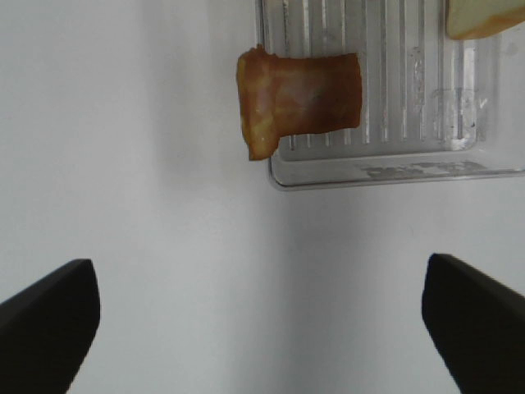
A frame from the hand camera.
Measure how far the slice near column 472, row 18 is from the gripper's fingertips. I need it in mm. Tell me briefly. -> 176 millimetres from the fingertips.
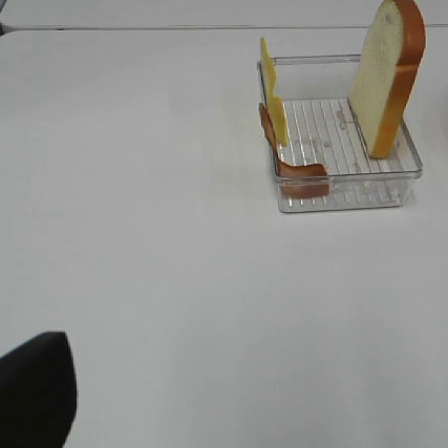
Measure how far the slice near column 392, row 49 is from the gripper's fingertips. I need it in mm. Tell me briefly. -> 410 millimetres from the fingertips.
